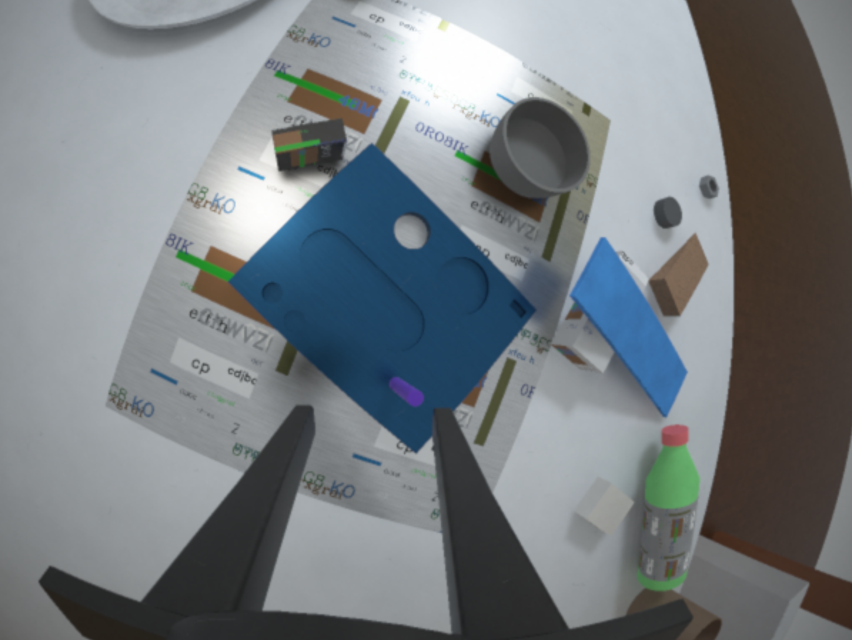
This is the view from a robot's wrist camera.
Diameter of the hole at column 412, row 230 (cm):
2.9
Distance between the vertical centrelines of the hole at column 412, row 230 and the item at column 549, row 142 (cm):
13.6
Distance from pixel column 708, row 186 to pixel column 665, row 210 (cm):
10.8
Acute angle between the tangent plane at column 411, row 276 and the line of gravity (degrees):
90
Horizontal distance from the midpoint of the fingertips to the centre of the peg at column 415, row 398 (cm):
4.4
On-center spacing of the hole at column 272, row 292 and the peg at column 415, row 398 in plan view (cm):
11.3
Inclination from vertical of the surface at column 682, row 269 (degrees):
77
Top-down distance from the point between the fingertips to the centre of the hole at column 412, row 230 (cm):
11.7
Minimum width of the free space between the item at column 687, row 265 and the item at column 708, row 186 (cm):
5.5
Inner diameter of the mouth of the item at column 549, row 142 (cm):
8.2
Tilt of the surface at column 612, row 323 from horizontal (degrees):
14
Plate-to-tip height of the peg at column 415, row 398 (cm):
5.8
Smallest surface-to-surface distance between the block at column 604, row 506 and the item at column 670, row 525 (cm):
2.1
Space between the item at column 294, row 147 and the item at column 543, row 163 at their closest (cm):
12.3
